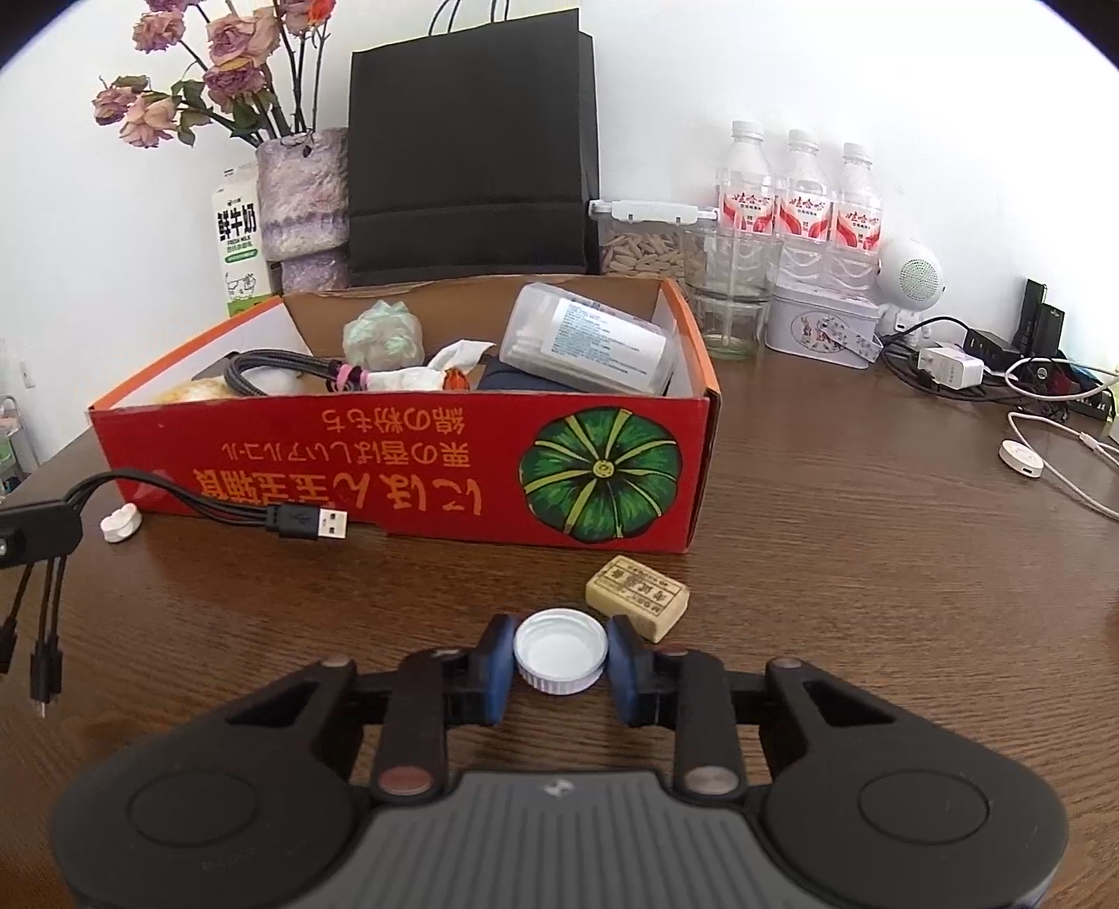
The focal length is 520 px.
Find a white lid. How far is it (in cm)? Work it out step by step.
Pixel: (557, 645)
Opposite edges: (560, 608), (560, 694)
Span in the image = 694 - 608 = 86 px
Actual span ≈ 2.5 cm
Distance = focal length · actual span / span in the image = 520 · 2.5 / 86 = 15.1 cm
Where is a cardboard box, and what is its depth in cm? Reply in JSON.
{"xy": [608, 471], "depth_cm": 19.0}
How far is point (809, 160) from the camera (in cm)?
40.8
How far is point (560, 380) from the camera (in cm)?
25.9
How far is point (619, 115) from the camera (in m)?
0.45
